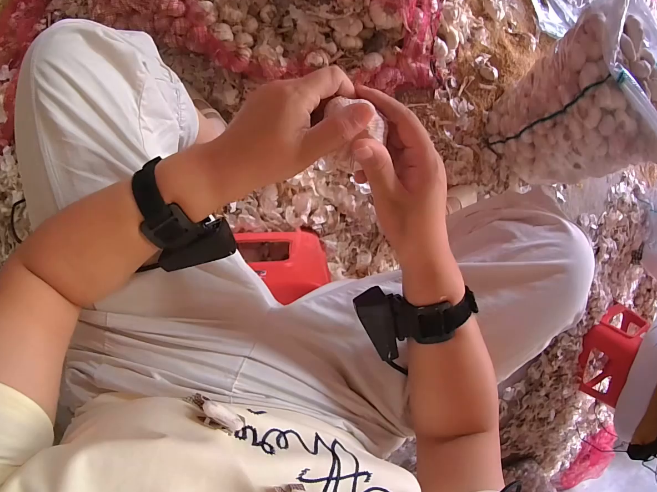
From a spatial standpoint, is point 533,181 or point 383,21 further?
point 533,181

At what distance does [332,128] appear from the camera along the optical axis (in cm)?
22.2

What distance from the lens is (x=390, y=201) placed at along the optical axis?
0.816 feet

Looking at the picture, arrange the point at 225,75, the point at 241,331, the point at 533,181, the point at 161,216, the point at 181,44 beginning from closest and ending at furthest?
the point at 161,216
the point at 241,331
the point at 181,44
the point at 225,75
the point at 533,181

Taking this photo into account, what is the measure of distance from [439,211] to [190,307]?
0.821 ft

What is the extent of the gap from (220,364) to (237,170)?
16.7 cm

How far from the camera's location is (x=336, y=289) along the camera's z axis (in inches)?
14.95

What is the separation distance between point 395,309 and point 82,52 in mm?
393

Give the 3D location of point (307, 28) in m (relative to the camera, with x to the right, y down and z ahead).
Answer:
(-0.027, -0.423, 0.571)

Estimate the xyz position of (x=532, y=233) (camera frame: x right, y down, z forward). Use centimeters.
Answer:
(24.9, -1.1, 36.1)

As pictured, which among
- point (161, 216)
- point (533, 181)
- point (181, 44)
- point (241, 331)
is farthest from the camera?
point (533, 181)

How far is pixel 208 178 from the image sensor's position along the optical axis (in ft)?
0.76

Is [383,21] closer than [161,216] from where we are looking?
No

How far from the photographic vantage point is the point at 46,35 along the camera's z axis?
0.21 meters

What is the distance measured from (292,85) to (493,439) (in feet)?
1.22

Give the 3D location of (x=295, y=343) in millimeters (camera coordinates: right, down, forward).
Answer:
(-31, 98, 333)

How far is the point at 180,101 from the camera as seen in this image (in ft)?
1.34

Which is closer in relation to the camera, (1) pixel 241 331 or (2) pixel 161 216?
(2) pixel 161 216

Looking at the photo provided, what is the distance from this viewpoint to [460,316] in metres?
0.28

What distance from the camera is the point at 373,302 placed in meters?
0.30

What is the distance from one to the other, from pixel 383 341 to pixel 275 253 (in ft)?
1.29

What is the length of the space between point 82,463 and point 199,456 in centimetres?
6.5

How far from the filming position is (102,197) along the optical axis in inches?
8.71
